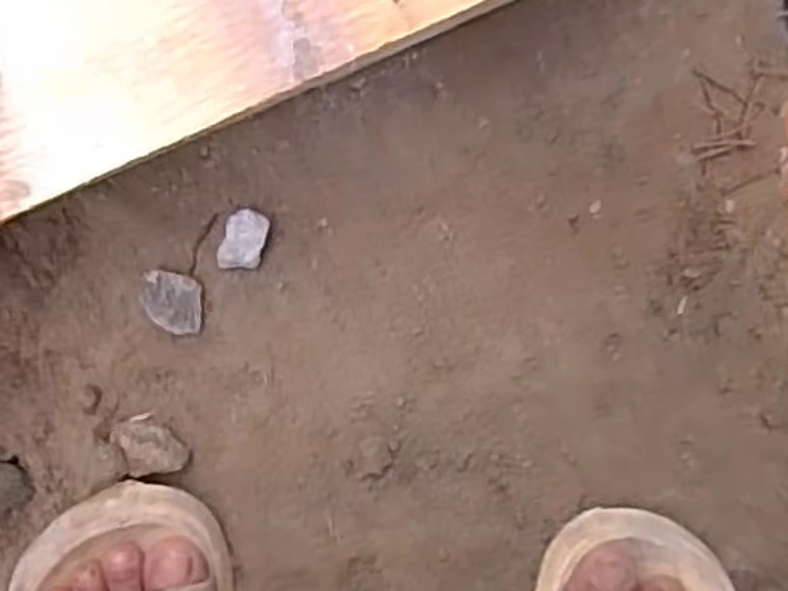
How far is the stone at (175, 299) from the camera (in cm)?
45.6
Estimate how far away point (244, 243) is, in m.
0.457
